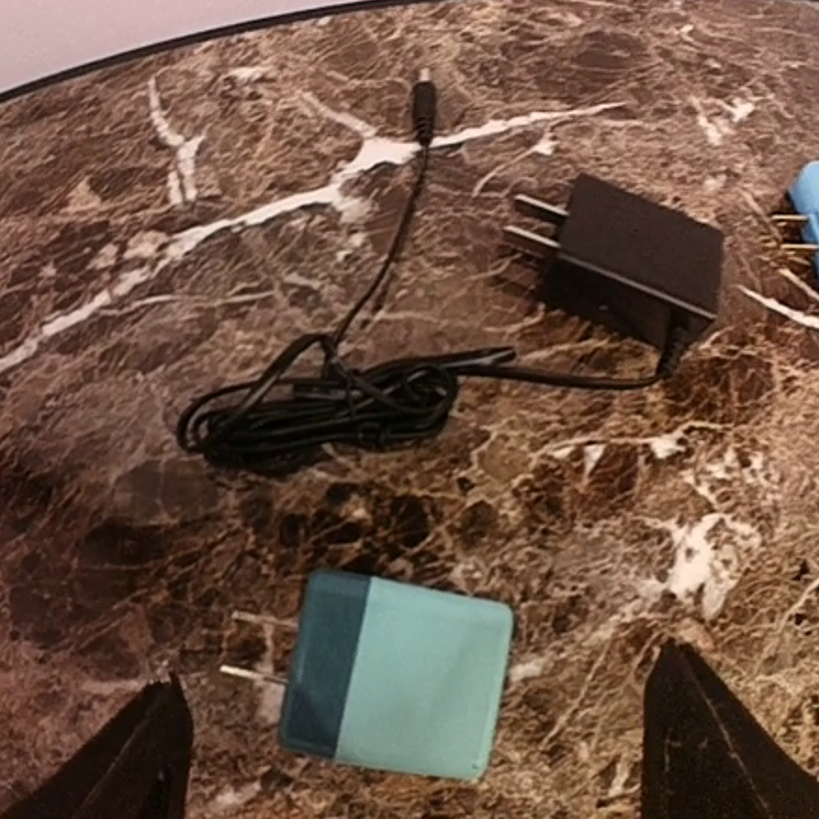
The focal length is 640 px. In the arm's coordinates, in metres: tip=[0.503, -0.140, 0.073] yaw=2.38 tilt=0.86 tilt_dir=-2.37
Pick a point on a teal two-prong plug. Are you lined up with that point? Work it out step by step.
Teal two-prong plug: at (394, 674)
Going straight down, the gripper lands at: (378, 701)
Error right in the picture ≈ 0.004 m
Error up in the picture ≈ 0.005 m
Picture right, in the arm's axes = (cos(yaw), sin(yaw)) = (cos(2.38), sin(2.38)) = (-0.724, 0.690)
Picture up, in the arm's axes = (-sin(yaw), cos(yaw)) = (-0.690, -0.724)
Move = error right * picture right + error up * picture up = 0.004 * (-0.724, 0.690) + 0.005 * (-0.690, -0.724) = (-0.006, -0.001) m
Target = tip + move = (0.503, -0.140) + (-0.006, -0.001) = (0.497, -0.141) m
Length of the move = sqrt((-0.006)^2 + (-0.001)^2) = 0.006 m
Lined up (within 0.02 m)? 0.006 < 0.02, so yes
